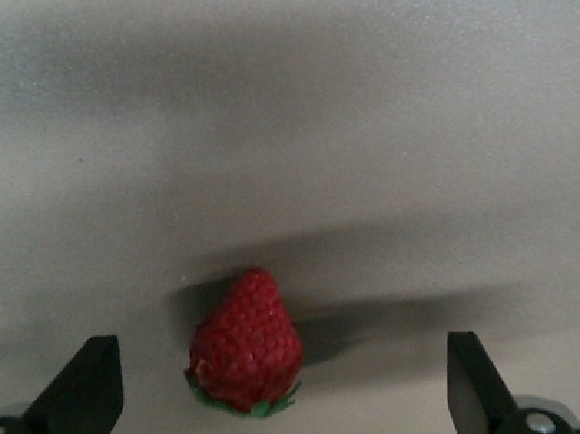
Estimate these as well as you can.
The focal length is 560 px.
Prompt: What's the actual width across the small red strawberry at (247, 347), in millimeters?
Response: Approx. 29mm.

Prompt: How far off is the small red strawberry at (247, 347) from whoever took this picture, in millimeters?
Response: Approx. 145mm.

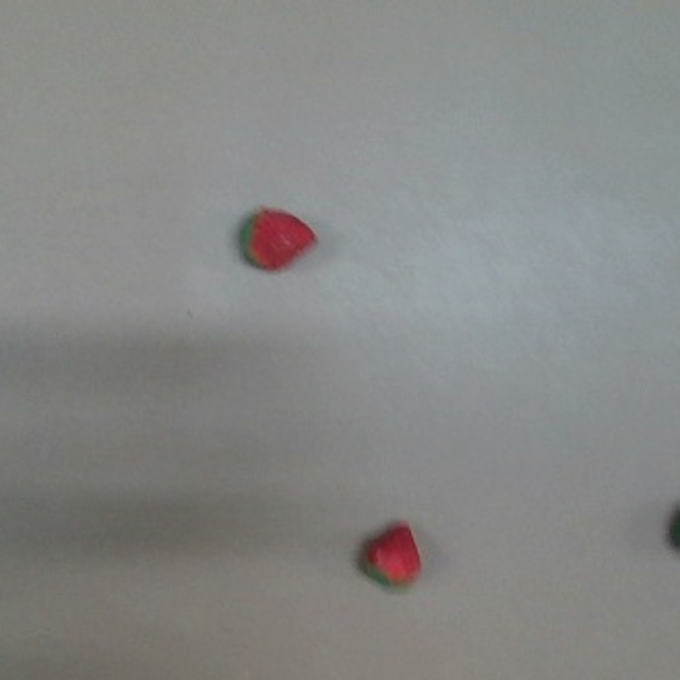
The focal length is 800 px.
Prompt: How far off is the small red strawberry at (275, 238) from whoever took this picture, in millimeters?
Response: Approx. 418mm.

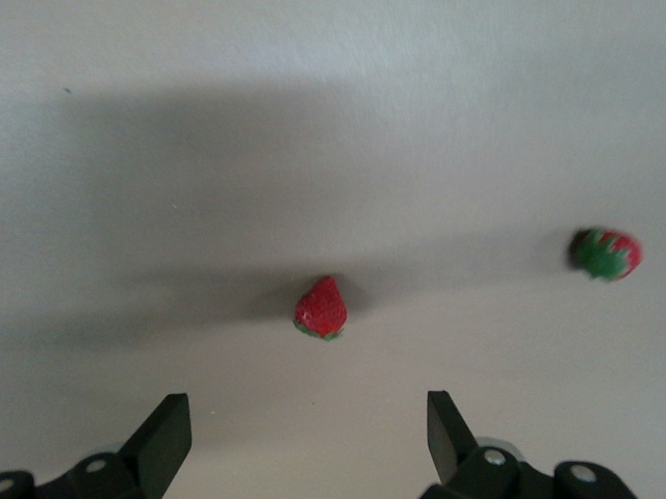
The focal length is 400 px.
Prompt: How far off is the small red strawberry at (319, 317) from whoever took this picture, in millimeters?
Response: Approx. 235mm.

